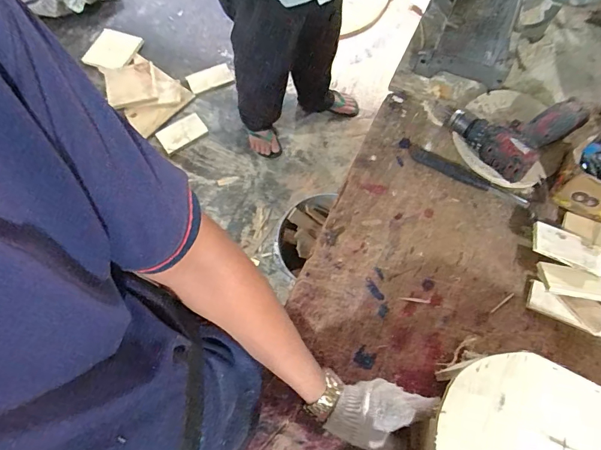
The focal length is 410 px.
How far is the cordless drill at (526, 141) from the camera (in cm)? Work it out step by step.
Edges: (445, 121), (587, 121)
Real size ≈ 24.1 cm
Size in the image = 587 - 445 = 142 px
Depth = focal length * real size / size in the image = 410 * 24.1 / 142 = 69.6 cm
